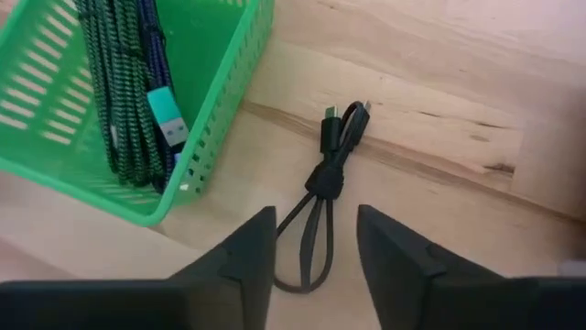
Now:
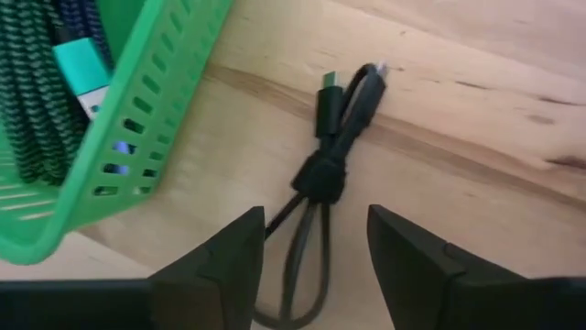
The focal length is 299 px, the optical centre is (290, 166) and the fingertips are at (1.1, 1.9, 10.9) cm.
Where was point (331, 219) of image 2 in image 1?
[333, 211]
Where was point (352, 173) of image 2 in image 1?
[348, 177]
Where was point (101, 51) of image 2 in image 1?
[173, 94]
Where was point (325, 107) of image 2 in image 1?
[327, 131]
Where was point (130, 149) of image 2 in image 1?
[197, 160]
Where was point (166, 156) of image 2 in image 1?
[211, 166]
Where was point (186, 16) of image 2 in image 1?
[234, 70]
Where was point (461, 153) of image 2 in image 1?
[424, 162]
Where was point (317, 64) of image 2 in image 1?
[320, 100]
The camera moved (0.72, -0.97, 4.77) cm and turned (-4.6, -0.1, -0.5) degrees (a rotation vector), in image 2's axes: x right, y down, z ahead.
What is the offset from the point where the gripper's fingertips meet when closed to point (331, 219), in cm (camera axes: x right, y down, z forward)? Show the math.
Same point in image 1: (333, 211)
Lens distortion: small
Corrected for the turn = (333, 211) rotated by (4.6, 0.1, 0.5) degrees = (333, 187)
Shift in y = 187 - 219 = -32 px
Pixels from centre = 187 - 166 = 21 px
Depth = (focal length * move down - pixels from centre * move ahead) / shift = (299 * (-0.97) - 21 * 4.77) / (-32) = (-290.03 - 100.17) / (-32) = -390.2 / (-32) = 12.2 cm
Right of the camera = (x - centre x) * depth / focal length = (331 - 290) * 12.2 / 299 = 1.7 cm
Down from the camera = (y - centre y) * depth / focal length = (219 - 166) * 12.2 / 299 = 2.2 cm
Offset = (right, down, depth) - fingertips = (1.7, 2.2, 12.2) - (1.1, 1.9, 10.9) = (0.6, 0.3, 1.3) cm
Between the fingers? maybe
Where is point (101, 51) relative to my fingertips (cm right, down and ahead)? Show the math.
Same point in image 1: (173, 94)
Lens distortion: small
Corrected for the turn = (173, 94) rotated by (4.6, 0.1, 0.5) degrees = (172, 67)
Shift in x = 172 - 101 = 71 px
Pixels from centre = 172 - 290 = -118 px
Depth = (focal length * move right - pixels from centre * move ahead) / shift = (299 * 0.72 - (-118) * 4.77) / 71 = (215.28 - (-562.86)) / 71 = 778.14 / 71 = 11.0 cm
Right of the camera: about -7.1 cm
Down from the camera: about -4.3 cm
Offset = (right, down, depth) - fingertips = (-7.1, -4.3, 11.0) - (1.1, 1.9, 10.9) = (-8.2, -6.2, 0.1) cm
Between the fingers? no
